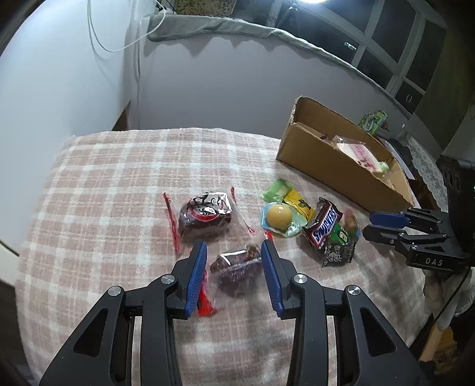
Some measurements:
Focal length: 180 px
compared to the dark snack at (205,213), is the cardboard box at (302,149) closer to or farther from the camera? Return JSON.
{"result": "farther"}

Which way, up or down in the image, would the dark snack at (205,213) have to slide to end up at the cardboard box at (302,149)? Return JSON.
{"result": "up"}

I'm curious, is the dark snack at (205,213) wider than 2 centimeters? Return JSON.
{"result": true}

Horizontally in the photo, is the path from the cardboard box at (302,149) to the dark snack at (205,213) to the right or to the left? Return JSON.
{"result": "left"}

